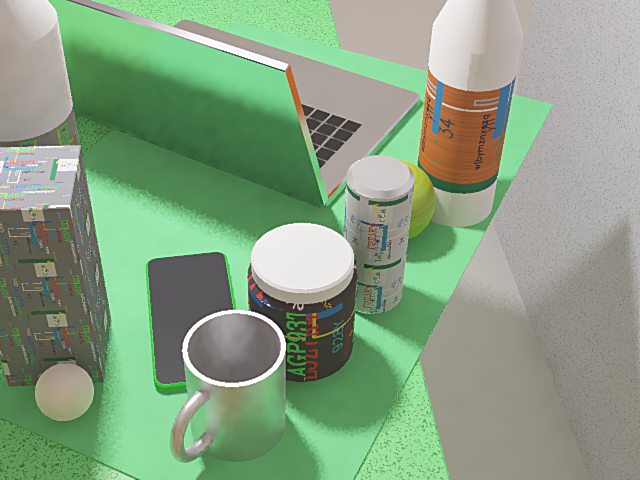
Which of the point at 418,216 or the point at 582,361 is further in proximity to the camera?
the point at 582,361

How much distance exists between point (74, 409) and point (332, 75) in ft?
1.71

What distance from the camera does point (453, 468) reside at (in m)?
1.43

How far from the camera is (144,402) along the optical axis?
745mm

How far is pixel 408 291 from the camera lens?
84.3 cm

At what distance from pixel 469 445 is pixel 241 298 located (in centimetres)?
73.7

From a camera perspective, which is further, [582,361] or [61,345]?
[582,361]

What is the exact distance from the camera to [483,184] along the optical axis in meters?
0.88

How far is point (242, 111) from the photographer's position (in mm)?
838

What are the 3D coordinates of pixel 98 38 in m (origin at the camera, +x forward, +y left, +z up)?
(0.857, 0.197, 0.179)

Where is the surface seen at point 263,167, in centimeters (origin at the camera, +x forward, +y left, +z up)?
(91.3, 5.3, 6.8)

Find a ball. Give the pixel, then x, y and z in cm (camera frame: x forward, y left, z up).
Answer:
(64, 392), at (70.3, 18.6, -11.1)

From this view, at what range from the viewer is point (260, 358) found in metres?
0.73

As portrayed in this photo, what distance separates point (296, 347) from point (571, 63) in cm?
83.4

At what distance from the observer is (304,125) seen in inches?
32.06

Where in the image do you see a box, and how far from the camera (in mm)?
(49, 266), 674 mm

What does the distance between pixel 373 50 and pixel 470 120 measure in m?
1.53

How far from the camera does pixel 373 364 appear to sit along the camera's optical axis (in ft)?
2.56

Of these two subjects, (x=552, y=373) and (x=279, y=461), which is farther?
(x=552, y=373)
